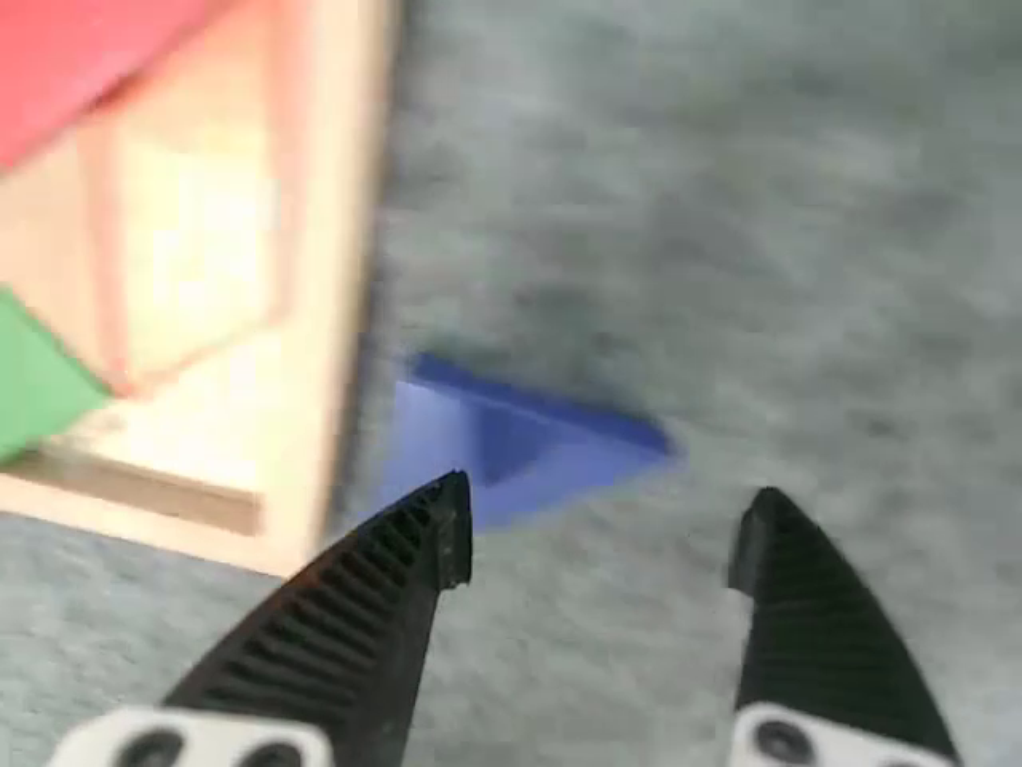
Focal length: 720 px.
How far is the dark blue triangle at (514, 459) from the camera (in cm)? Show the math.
Physical size ≈ 4.1 cm
Opposite edges: (390, 431), (616, 483)
Size in pixels = sqrt((616 - 390)^2 + (483 - 431)^2) = 232 px
Distance = focal length * physical size / size in pixels = 720 * 4.1 / 232 = 12.7 cm
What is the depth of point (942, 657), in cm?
15.9
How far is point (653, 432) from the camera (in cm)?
12.7
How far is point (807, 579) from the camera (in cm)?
9.8
